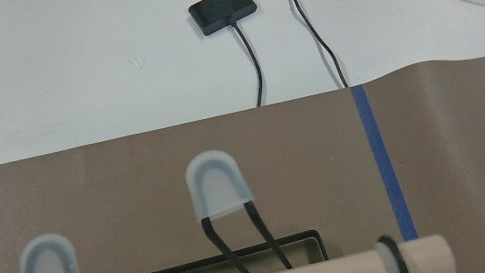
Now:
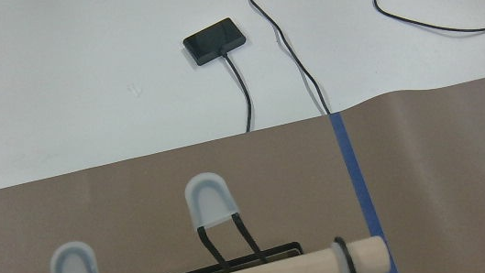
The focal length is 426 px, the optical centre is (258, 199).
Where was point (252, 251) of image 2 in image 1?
[265, 241]
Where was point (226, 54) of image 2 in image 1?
[235, 23]
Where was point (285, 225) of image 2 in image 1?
[301, 211]
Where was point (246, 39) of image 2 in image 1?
[256, 7]
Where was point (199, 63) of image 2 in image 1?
[206, 33]
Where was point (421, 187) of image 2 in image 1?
[454, 169]
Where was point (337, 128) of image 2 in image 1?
[360, 103]
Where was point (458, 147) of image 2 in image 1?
out of view
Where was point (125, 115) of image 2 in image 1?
[125, 89]
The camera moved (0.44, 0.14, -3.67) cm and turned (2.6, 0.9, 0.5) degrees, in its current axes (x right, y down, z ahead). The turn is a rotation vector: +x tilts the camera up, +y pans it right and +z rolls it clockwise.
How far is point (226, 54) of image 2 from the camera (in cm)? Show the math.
In image 1: (235, 23)
Lens distortion: small
Without the rotation = (235, 23) rotated by (-2.6, -0.9, -0.5) degrees = (227, 45)
Disparity in y = 45 - 54 = -9 px, too small to triangulate
Depth by eye ~ 57.0 cm
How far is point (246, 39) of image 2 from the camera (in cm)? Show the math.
In image 1: (256, 7)
Lens distortion: small
Without the rotation = (256, 7) rotated by (-2.6, -0.9, -0.5) degrees = (248, 30)
Disparity in y = 30 - 39 = -9 px, too small to triangulate
Depth by eye ~ 58.0 cm
